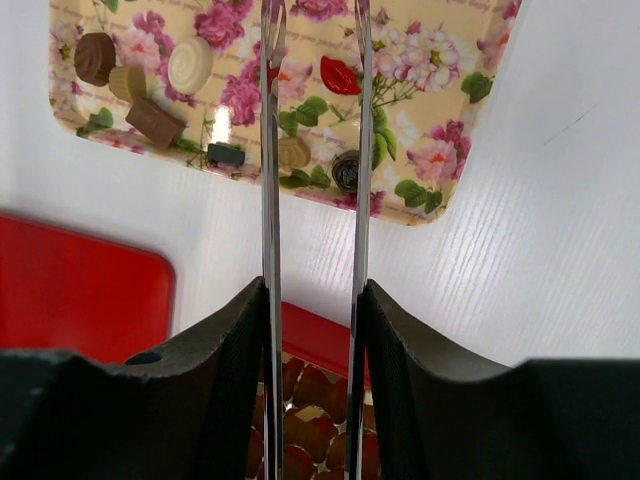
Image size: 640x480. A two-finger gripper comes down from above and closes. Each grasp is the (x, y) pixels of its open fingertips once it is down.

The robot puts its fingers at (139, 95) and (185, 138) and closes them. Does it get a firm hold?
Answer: No

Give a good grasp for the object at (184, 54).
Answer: [[166, 44], [219, 89]]

